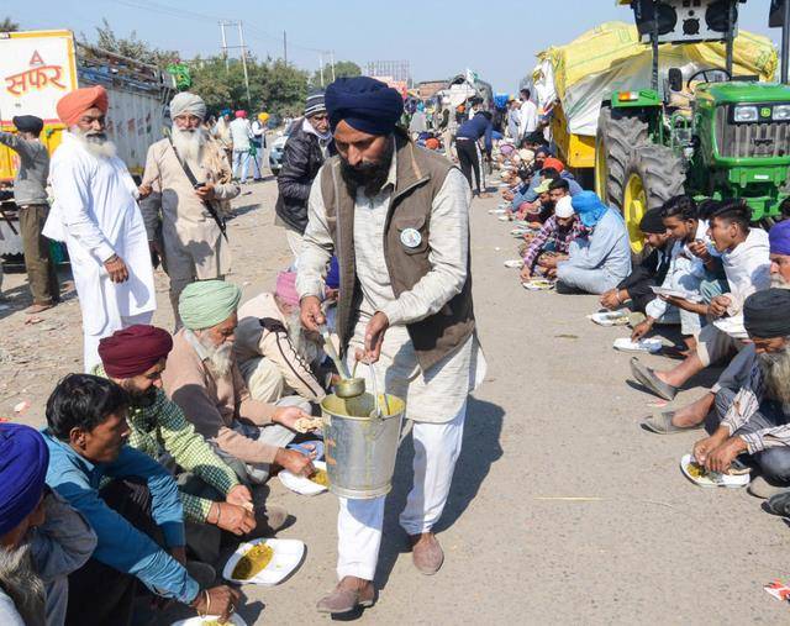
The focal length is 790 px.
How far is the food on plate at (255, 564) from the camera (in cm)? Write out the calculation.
Endpoints: (231, 577), (271, 547)
Actual span ≈ 22.1 cm
Span in the image = √((271 - 231)² + (577 - 547)²) = 50 px
Depth = focal length × actual span / span in the image = 790 × 22.1 / 50 = 349.2 cm
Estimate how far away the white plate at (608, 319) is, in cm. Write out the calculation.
Endpoints: (588, 318), (628, 316)
Actual span ≈ 35.1 cm
Span in the image = √((628 - 588)² + (318 - 316)²) = 40 px
Depth = focal length × actual span / span in the image = 790 × 35.1 / 40 = 693.2 cm
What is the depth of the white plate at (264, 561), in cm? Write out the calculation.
Endpoints: (227, 559), (302, 563)
Actual span ≈ 33.0 cm
Span in the image = √((302 - 227)² + (563 - 559)²) = 75 px
Depth = focal length × actual span / span in the image = 790 × 33.0 / 75 = 347.6 cm
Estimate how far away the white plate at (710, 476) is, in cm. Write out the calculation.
Endpoints: (679, 466), (749, 483)
Actual span ≈ 36.0 cm
Span in the image = √((749 - 679)² + (483 - 466)²) = 72 px
Depth = focal length × actual span / span in the image = 790 × 36.0 / 72 = 395.0 cm
